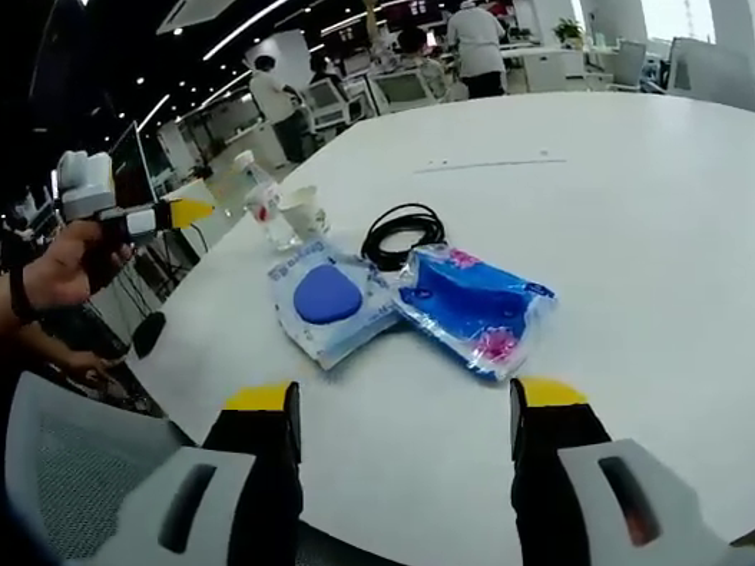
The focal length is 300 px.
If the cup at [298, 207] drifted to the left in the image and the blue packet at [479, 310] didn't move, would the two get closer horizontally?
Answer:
no
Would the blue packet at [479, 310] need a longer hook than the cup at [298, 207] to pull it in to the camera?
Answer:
no
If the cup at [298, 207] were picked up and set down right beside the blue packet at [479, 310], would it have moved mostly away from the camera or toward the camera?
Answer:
toward the camera
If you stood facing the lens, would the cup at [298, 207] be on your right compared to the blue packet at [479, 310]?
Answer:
yes
